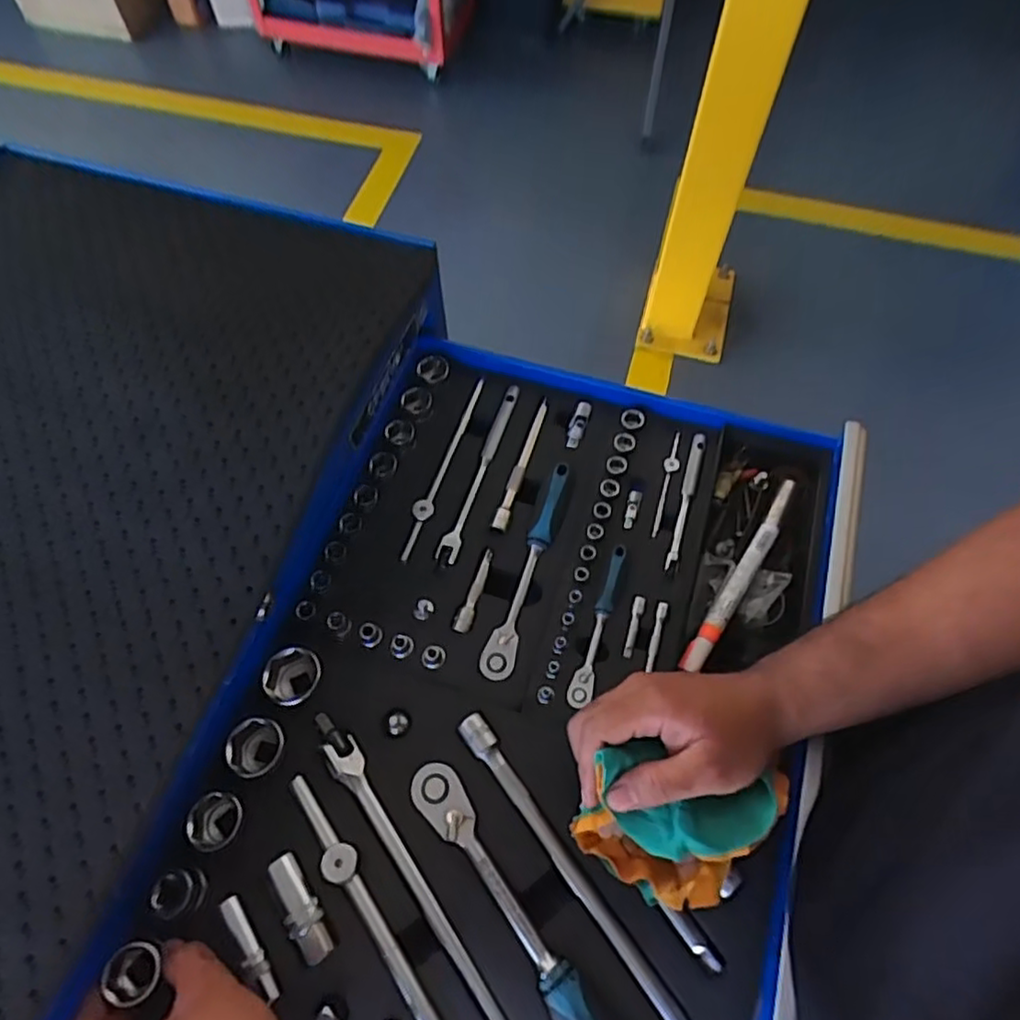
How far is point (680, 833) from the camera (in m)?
0.37
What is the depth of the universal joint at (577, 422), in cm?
59.4
